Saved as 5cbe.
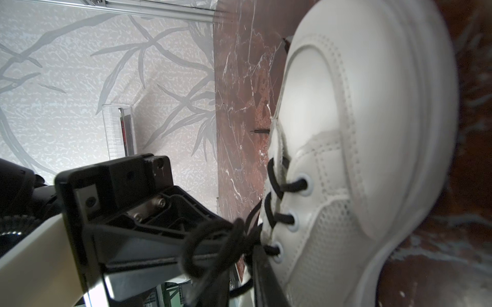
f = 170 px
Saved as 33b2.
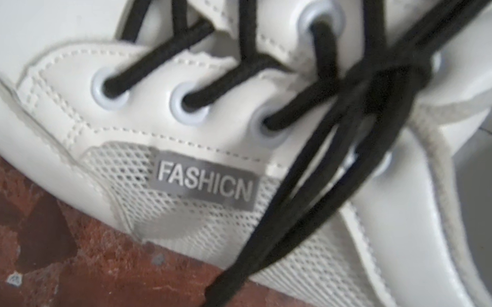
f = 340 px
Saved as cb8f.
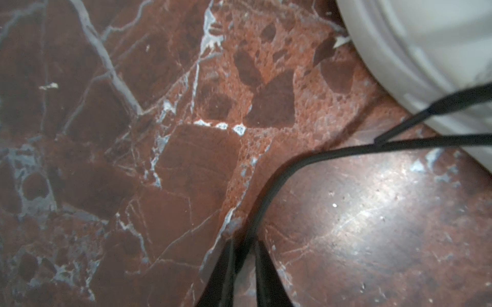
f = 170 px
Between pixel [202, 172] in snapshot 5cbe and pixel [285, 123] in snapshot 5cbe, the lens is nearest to pixel [285, 123] in snapshot 5cbe.
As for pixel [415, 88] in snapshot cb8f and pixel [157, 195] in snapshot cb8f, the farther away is pixel [157, 195] in snapshot cb8f.
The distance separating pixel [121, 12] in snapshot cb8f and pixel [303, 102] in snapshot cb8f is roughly 10.4 centimeters.
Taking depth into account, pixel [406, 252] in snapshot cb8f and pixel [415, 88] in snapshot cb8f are 7.7 centimeters apart.
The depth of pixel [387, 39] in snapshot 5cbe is 5.7 centimeters.
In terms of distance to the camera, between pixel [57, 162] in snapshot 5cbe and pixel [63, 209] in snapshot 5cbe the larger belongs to pixel [57, 162] in snapshot 5cbe.
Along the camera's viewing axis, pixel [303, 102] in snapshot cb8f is 8.6 centimeters out.
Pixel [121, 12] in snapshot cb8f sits 9.0 centimeters from the camera.
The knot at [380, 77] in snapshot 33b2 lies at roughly 7.2 centimeters from the camera.
